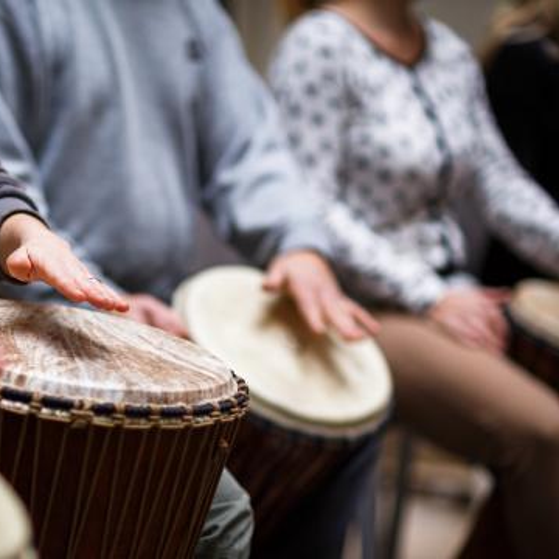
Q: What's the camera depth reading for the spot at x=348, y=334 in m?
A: 1.93 m
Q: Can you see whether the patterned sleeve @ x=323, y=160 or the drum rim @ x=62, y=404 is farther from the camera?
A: The patterned sleeve
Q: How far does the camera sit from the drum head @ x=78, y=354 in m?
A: 1.45 m
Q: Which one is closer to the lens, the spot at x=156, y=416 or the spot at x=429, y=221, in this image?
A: The spot at x=156, y=416
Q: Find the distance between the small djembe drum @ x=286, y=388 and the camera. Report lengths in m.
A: 1.85 m
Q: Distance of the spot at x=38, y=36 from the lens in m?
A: 2.11 m
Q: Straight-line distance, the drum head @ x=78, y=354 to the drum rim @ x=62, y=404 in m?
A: 0.09 m
